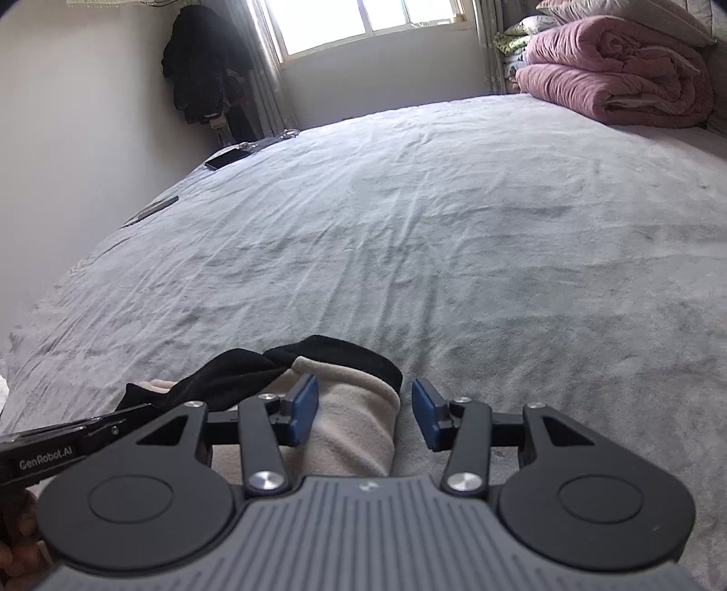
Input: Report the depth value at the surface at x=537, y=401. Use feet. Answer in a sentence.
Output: The surface at x=537, y=401 sits about 0.5 ft away.
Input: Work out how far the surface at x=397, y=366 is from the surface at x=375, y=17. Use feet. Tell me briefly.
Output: Around 8.9 ft.
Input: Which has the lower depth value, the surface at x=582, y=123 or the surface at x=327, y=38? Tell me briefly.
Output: Closer: the surface at x=582, y=123
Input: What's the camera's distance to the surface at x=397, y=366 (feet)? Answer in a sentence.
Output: It's 0.7 ft away.
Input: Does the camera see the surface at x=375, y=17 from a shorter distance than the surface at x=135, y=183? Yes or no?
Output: No
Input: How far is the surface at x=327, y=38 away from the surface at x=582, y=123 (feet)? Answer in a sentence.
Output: They're about 7.3 ft apart.
